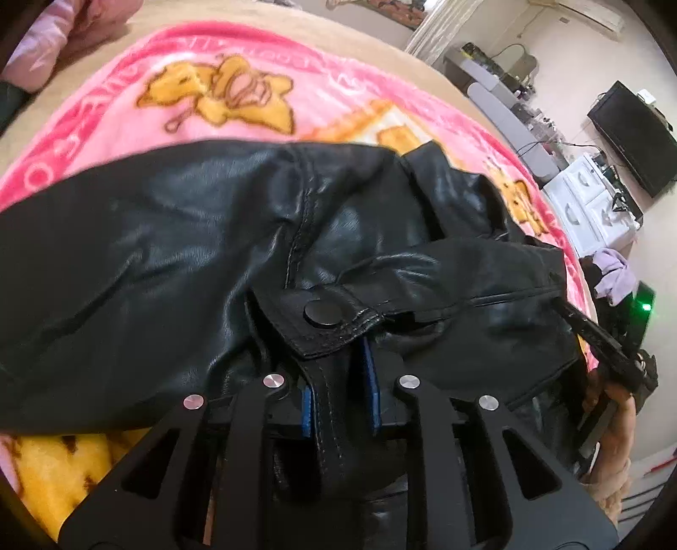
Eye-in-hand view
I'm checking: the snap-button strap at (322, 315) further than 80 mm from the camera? yep
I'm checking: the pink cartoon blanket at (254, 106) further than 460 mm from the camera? nope
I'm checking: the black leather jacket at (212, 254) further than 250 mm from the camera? nope
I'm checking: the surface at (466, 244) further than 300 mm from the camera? nope
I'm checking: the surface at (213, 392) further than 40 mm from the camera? yep
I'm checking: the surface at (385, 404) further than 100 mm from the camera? nope
